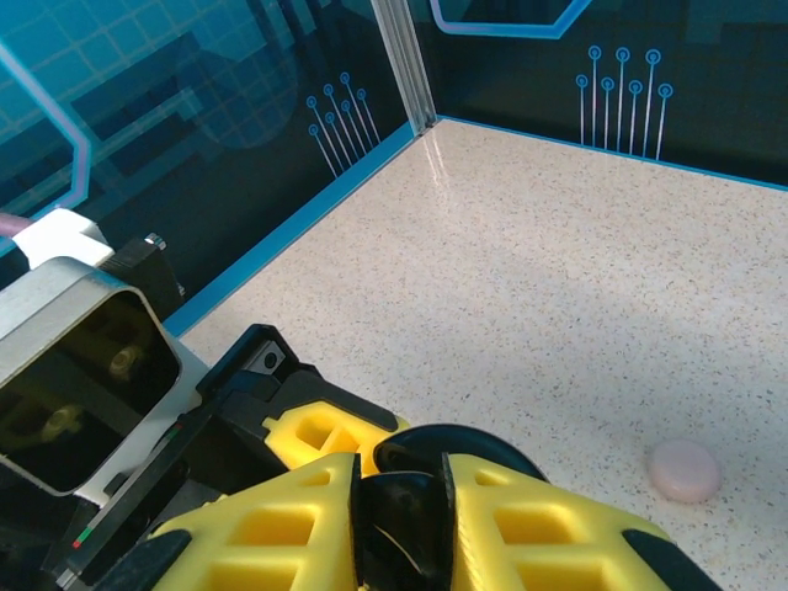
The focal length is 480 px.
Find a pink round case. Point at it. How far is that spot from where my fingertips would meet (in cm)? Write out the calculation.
Where the fingertips would meet: at (403, 479), depth ≈ 9.3 cm
Pink round case: at (685, 472), depth ≈ 37.5 cm
Ahead = object depth - fingertip depth = 37.5 - 9.3 = 28.2 cm
Right of the fingertips ≈ 22.6 cm
Down from the fingertips ≈ 10.0 cm
Total distance = √(ahead² + right² + down²) = √(28.2² + 22.6² + 10.0²) = 37.5 cm
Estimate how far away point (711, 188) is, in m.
0.56
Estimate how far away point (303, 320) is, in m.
0.63
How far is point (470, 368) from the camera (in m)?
0.51
